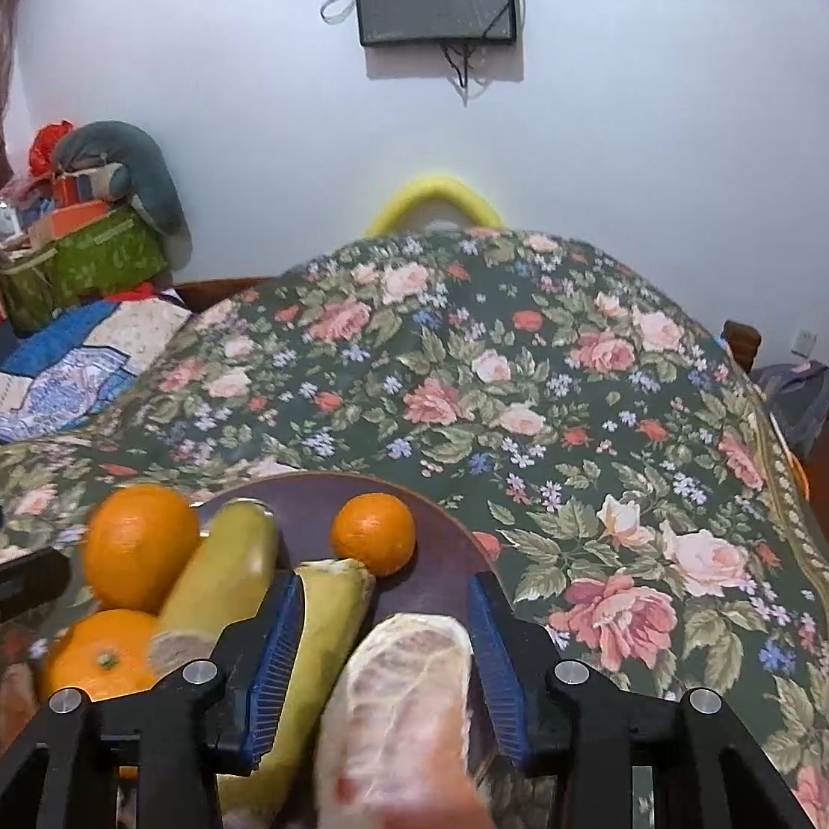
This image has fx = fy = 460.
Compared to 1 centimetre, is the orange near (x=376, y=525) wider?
Yes
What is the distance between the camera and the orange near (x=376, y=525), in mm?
190 millimetres
